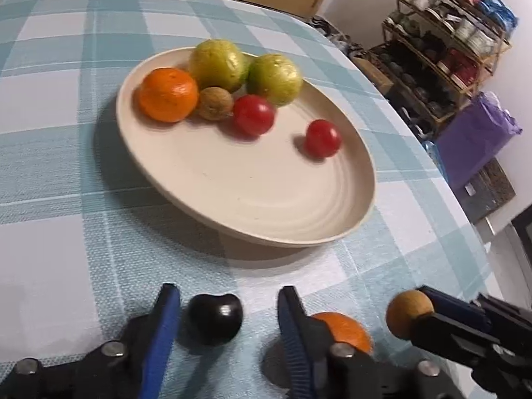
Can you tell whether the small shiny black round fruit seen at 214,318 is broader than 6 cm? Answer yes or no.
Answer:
no
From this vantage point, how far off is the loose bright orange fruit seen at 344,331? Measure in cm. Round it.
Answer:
Depth: 12 cm.
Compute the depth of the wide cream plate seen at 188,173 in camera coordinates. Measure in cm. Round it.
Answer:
Around 18 cm.
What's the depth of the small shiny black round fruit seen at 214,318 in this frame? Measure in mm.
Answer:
Maybe 122 mm.
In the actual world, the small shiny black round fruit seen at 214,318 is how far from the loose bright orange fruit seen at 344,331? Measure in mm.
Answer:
Looks like 61 mm.
